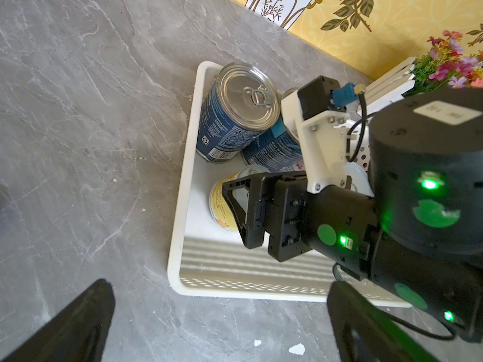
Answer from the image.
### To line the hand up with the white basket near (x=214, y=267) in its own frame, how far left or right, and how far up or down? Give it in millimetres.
left 3 millimetres and down 160 millimetres

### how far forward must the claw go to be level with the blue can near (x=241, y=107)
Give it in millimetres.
197 millimetres

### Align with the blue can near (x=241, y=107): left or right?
right

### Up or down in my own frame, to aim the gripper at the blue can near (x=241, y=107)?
up

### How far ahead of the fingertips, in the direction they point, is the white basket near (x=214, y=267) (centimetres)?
14.8 centimetres

